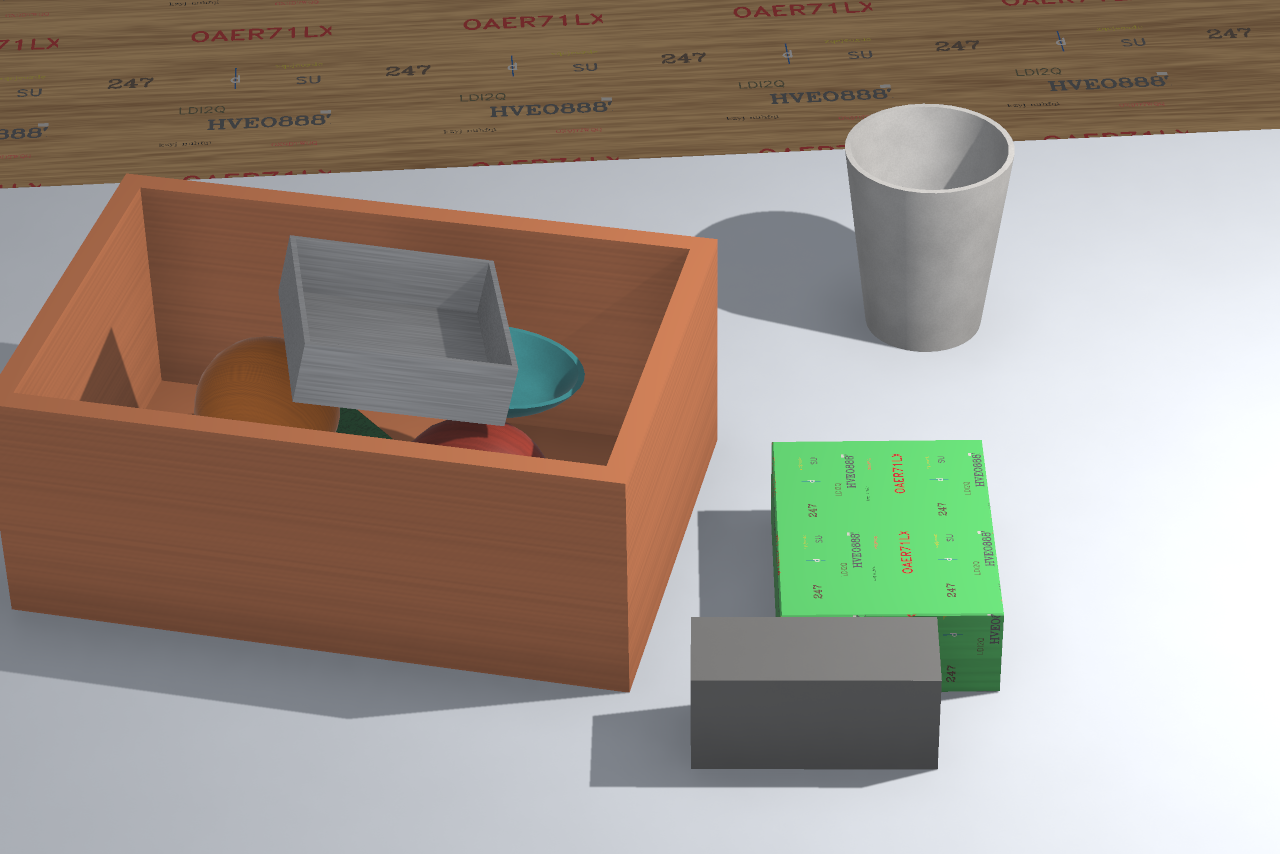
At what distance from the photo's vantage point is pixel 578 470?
1.617 m

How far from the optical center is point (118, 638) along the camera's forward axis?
5.631 feet

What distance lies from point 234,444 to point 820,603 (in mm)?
274

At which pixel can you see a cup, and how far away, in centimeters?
[927,220], 183.6 centimeters

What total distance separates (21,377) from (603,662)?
29.7 cm

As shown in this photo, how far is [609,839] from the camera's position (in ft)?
5.250

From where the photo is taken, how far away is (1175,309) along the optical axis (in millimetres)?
1925

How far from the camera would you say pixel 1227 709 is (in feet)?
5.462

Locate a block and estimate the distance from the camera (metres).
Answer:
(815, 693), 1.609 metres

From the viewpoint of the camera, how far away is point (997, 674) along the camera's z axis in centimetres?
167.0

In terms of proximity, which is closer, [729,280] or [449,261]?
[449,261]

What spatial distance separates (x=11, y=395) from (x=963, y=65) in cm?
229.2

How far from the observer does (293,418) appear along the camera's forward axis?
1.712 meters

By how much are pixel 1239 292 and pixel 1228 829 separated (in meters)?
0.422

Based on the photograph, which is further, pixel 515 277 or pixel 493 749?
pixel 515 277

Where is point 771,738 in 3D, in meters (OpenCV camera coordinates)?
(0.058, 0.138, 1.625)

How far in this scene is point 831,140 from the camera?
3.727 meters

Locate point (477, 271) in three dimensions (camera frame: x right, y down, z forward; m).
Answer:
(-0.078, -0.075, 1.765)
